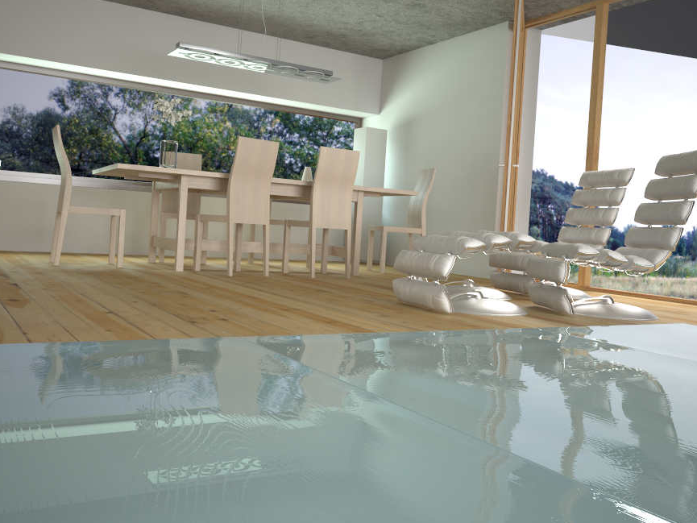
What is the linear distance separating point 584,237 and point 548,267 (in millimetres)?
1529

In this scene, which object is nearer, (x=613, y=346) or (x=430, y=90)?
(x=613, y=346)

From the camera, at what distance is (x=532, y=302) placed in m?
4.53

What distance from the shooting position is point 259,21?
7.25 m

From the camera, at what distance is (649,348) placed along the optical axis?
281 centimetres

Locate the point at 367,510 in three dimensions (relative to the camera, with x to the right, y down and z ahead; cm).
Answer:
(3, 36, 104)

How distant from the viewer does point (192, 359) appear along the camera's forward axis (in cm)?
208

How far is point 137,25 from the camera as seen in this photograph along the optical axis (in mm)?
7078

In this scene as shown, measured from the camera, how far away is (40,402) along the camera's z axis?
153 centimetres

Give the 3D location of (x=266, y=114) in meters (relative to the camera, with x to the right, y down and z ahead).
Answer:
(-0.95, -1.72, 8.29)

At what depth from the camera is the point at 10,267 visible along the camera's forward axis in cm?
482

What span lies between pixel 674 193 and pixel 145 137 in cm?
548

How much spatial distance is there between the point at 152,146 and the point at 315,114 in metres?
2.00

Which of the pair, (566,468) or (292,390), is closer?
(566,468)

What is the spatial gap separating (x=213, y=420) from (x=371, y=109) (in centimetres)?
739

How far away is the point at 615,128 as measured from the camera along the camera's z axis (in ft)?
18.9

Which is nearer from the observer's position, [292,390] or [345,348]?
[292,390]

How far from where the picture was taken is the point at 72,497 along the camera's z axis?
1036mm

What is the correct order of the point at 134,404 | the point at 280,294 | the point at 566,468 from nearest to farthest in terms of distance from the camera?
the point at 566,468 → the point at 134,404 → the point at 280,294

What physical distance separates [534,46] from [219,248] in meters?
3.60

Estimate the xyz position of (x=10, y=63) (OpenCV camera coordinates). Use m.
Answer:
(-3.24, -1.90, 6.91)

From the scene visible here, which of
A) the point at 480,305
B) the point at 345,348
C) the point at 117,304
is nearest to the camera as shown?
the point at 345,348

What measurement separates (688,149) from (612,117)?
0.77m
